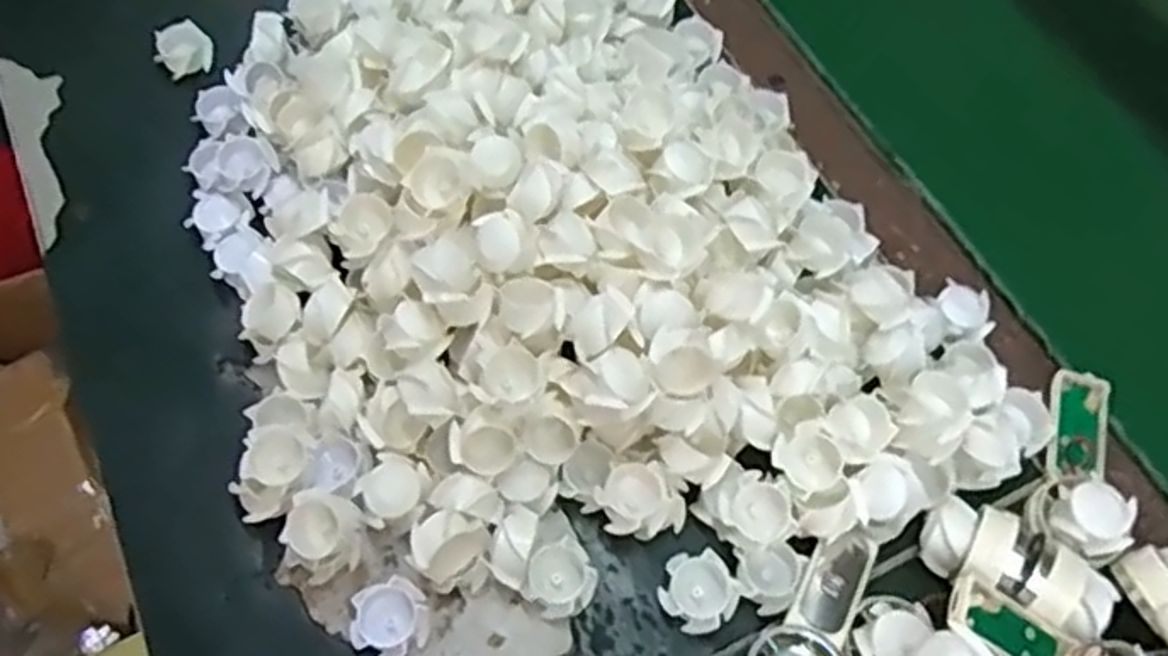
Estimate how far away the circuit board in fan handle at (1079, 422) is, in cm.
45.1
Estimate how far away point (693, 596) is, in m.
0.402
